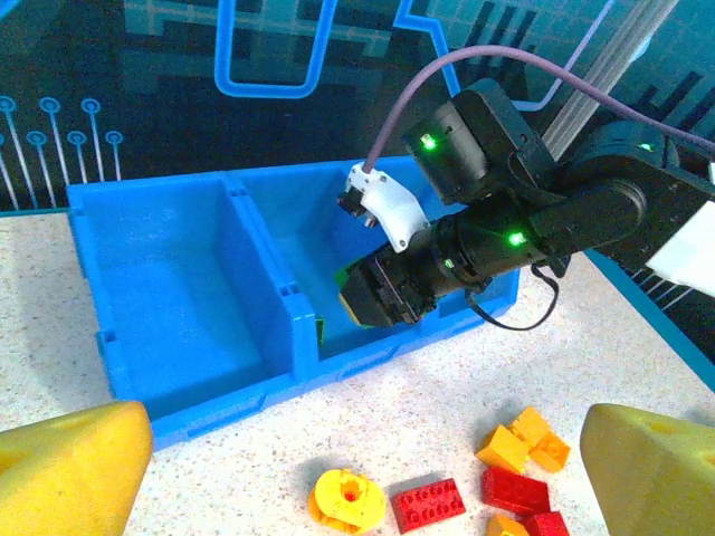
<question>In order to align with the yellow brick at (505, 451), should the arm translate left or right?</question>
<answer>In this image, the yellow brick at (505, 451) sits on the gripper's right.</answer>
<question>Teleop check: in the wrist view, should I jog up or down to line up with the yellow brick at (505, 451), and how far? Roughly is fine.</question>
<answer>In the wrist view, the vertical jog that puts the tool tip in line with the yellow brick at (505, 451) is 298 mm down.</answer>
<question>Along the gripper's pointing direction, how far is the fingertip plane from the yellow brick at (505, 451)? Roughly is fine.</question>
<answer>Along where the gripper points, the separation between its tips and the yellow brick at (505, 451) is 245 mm.</answer>
